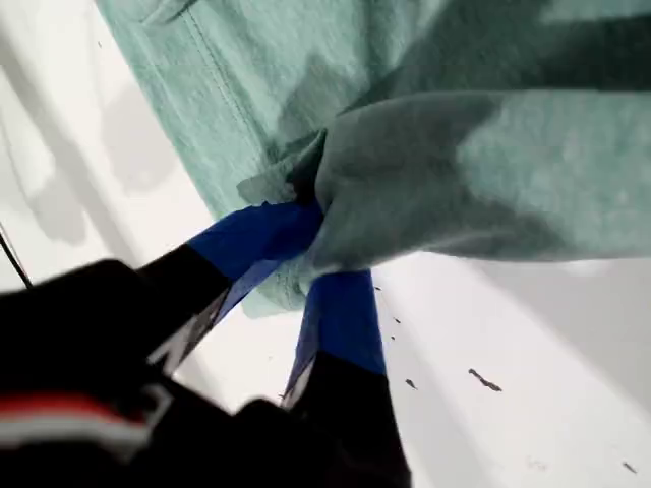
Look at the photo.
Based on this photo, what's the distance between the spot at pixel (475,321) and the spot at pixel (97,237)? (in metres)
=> 0.230 m
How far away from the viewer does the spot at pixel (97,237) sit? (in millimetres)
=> 300 mm
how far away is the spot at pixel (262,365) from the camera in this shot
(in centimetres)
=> 25.9 cm
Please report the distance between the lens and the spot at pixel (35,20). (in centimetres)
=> 23.5 cm
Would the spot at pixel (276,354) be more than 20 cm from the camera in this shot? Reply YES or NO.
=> YES
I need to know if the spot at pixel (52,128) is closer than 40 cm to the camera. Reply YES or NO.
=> YES
